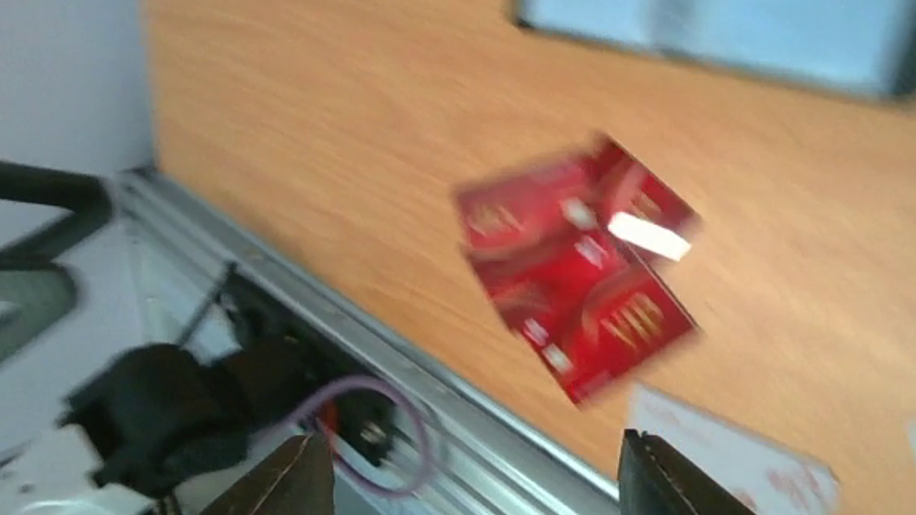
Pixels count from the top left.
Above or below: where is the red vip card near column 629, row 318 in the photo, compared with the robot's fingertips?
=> In the photo, the red vip card near column 629, row 318 is above the robot's fingertips.
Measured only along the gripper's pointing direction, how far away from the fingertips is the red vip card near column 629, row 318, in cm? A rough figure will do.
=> That'd be 17cm.
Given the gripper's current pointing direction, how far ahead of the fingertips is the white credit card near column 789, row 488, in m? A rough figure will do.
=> 0.11m ahead.
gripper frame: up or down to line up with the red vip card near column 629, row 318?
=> To aim directly at the red vip card near column 629, row 318, the end effector must shift, in its own frame, down.
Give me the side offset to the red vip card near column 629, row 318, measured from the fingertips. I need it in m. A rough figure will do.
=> Roughly 0.07m to the right for the red vip card near column 629, row 318.
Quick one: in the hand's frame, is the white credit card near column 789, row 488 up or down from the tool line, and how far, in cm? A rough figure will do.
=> In the gripper frame, the vertical correction needed to align with the white credit card near column 789, row 488 is 13cm down.
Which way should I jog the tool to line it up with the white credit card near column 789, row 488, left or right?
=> I'm going with right.
